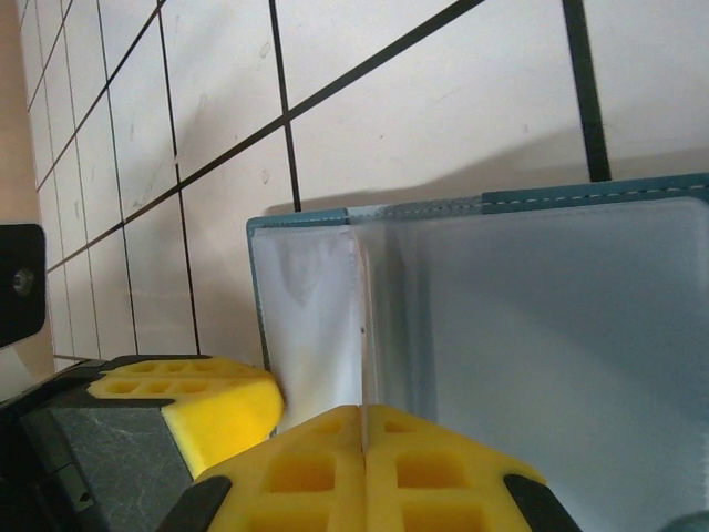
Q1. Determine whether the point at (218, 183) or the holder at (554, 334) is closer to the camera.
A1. The holder at (554, 334).

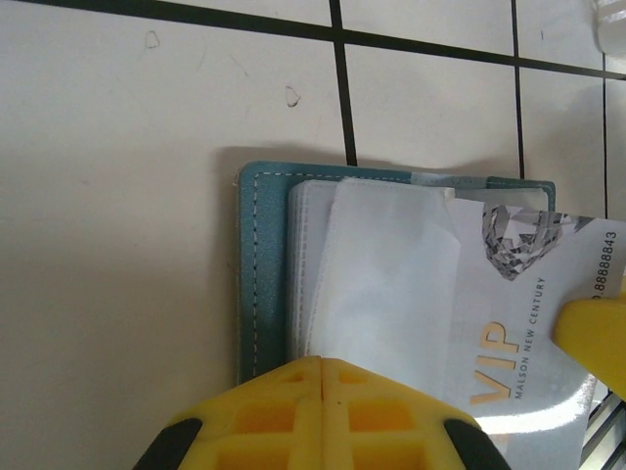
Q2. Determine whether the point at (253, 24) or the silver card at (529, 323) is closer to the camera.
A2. The point at (253, 24).

